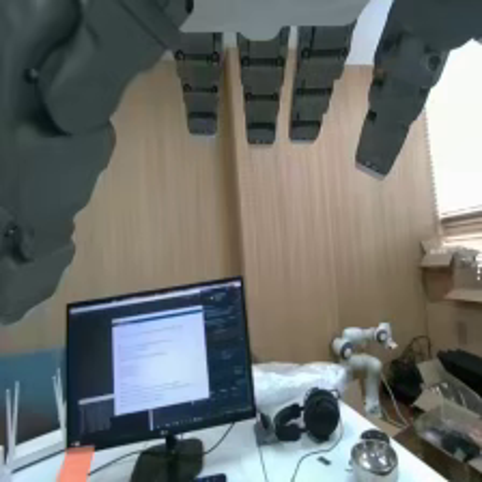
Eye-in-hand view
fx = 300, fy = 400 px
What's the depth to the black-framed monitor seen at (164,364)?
It's about 0.882 metres away.
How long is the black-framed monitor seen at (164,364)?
About 0.528 metres, I think.
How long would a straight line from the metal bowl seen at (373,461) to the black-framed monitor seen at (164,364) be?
They're about 0.594 metres apart.
